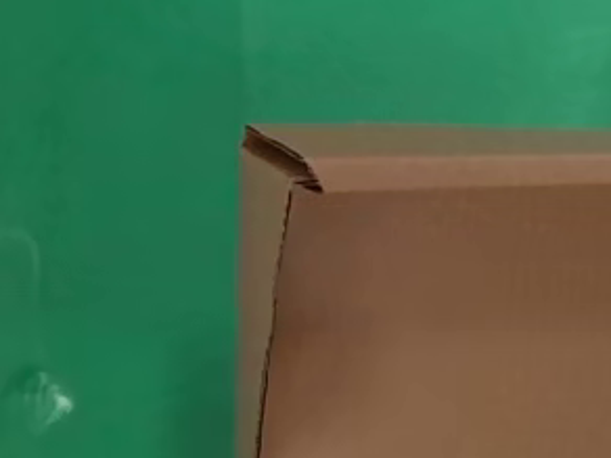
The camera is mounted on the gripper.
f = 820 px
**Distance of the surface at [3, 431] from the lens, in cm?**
Around 25.3 centimeters

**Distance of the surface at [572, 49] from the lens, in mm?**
Around 427 millimeters

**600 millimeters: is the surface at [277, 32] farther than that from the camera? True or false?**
False

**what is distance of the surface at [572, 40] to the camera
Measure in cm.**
Around 42.7 centimeters

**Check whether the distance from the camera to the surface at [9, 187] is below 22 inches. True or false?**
True

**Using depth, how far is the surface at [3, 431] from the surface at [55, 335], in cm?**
Around 3.4 centimeters

